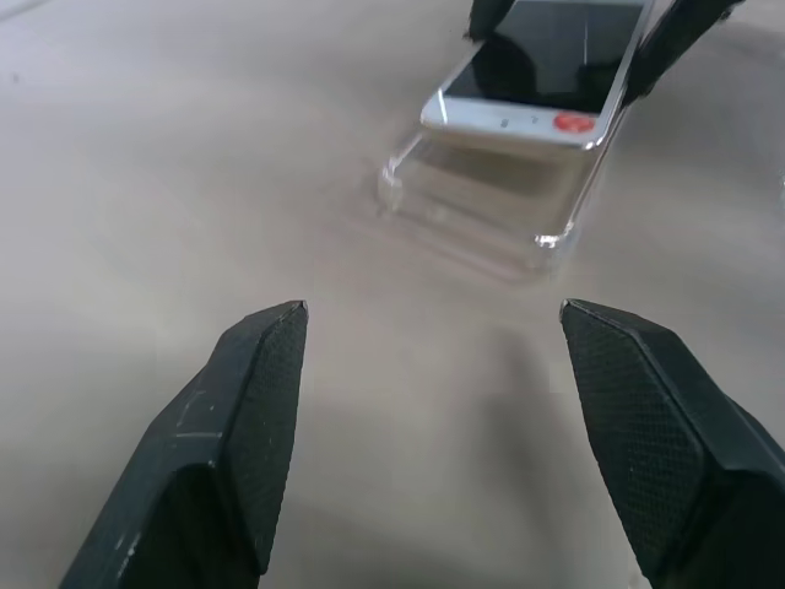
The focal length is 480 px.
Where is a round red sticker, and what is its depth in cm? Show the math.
Position in the image: (570, 123)
Opposite edges: (554, 120), (594, 126)
Size in pixels = sqrt((594 - 554)^2 + (126 - 120)^2) = 40 px
Actual size: about 1.1 cm
Distance = focal length * actual size / size in pixels = 480 * 1.1 / 40 = 13.2 cm
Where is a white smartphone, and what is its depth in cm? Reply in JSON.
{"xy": [499, 101], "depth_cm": 14.6}
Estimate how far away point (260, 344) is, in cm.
7.4
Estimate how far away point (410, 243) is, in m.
0.140
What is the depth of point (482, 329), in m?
0.119
